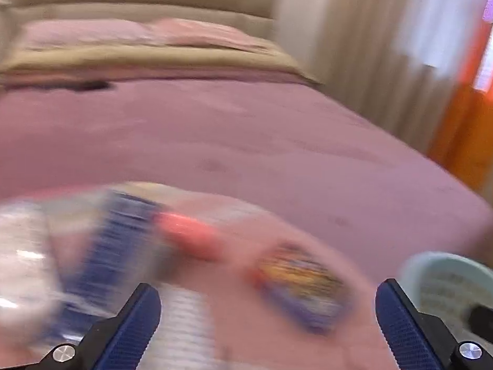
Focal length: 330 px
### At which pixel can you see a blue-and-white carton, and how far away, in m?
(111, 253), 0.19 meters

